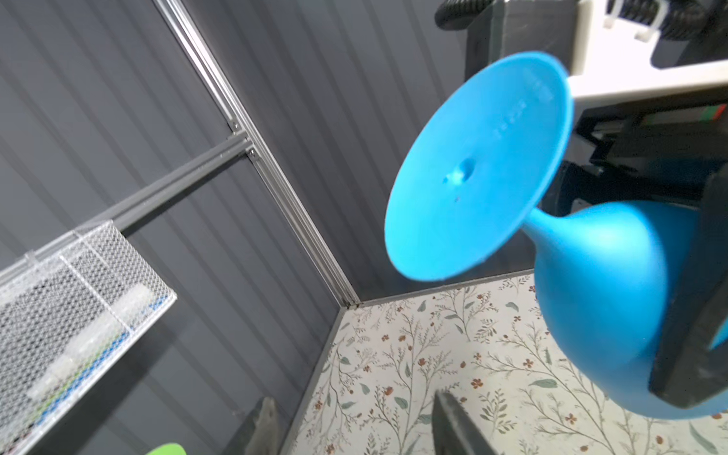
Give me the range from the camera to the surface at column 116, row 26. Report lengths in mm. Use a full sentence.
The surface at column 116, row 26 appears at a camera distance of 518 mm.

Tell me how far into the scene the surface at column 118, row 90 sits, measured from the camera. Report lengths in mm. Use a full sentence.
The depth of the surface at column 118, row 90 is 496 mm.

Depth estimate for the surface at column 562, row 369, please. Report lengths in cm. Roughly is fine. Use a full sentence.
From the viewpoint of this photo, the surface at column 562, row 369 is 46 cm away.

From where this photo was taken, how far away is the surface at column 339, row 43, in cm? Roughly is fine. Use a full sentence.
In camera coordinates, the surface at column 339, row 43 has a depth of 57 cm.

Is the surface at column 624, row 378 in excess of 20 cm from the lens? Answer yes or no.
No

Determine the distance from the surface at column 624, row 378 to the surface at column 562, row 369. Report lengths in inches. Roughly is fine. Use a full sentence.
The 3D distance between the surface at column 624, row 378 and the surface at column 562, row 369 comes to 15 in.

